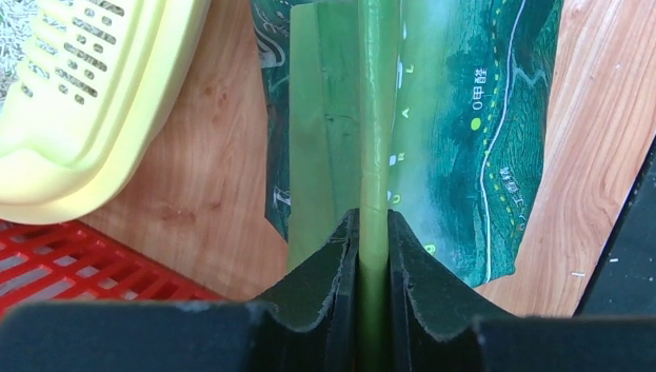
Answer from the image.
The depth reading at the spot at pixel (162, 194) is 33.3 cm.
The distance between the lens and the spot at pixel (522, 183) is 18.1 cm.
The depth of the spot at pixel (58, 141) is 22.8 cm.
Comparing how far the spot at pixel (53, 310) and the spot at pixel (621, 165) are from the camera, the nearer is the spot at pixel (53, 310).
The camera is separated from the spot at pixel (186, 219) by 33.4 cm.
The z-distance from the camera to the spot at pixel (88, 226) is 34.7 cm.
